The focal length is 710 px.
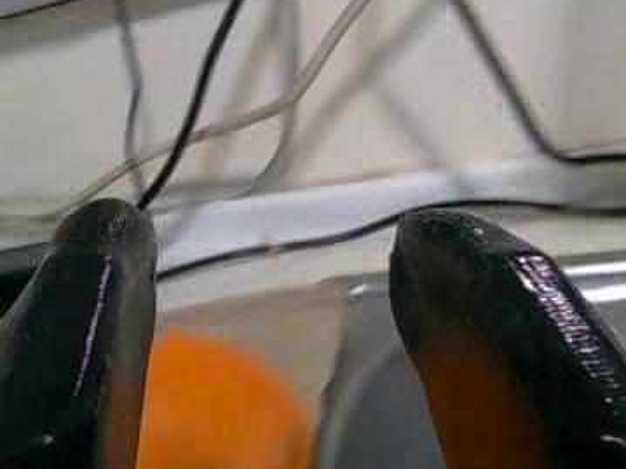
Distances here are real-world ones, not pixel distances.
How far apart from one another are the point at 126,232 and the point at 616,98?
1.360 ft

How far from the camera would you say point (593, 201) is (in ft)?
1.475

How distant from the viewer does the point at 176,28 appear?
461 mm

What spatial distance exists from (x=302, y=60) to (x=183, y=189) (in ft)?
0.432

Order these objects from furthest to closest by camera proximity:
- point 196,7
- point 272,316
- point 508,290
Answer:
point 196,7 > point 272,316 > point 508,290

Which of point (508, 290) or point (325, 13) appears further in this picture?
point (325, 13)

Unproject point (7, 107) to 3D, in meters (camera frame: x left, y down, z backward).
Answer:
(0.233, -0.097, -0.507)

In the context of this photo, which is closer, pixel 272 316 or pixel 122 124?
pixel 272 316

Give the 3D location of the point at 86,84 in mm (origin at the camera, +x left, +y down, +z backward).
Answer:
(164, -108, -486)

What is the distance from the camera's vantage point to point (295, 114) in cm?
47.3

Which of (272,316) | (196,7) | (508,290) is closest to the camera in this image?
(508,290)

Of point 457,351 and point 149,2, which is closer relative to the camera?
point 457,351

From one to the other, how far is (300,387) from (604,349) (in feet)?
0.889

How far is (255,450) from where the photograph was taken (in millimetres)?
285

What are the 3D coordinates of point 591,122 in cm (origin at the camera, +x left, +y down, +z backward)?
(-16.8, -6.9, -44.8)

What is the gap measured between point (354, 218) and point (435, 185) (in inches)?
2.25

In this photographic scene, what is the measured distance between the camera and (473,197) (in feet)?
1.546

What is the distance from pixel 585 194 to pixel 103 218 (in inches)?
16.20

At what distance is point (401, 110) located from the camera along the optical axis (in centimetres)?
46.3

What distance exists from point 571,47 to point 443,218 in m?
0.374

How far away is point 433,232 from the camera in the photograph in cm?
9.5

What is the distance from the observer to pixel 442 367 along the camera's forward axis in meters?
0.089

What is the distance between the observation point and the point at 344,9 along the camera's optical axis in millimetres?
431
